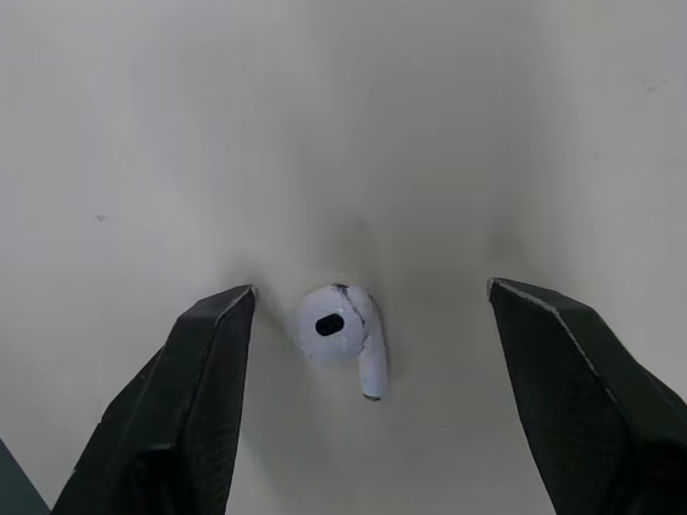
<question>Need depth of the spot at pixel <590, 337> from the camera.
1: 7 cm
2: 14 cm</question>
<answer>1</answer>
<question>How far is the spot at pixel <278, 284> from me, looking through this camera?
1: 10 cm
2: 22 cm</question>
<answer>1</answer>
<question>I need the actual distance from the spot at pixel <475, 248> to the spot at pixel <103, 235>, not the on-screen one.
1: 8 cm
2: 3 cm
3: 5 cm</question>
<answer>1</answer>
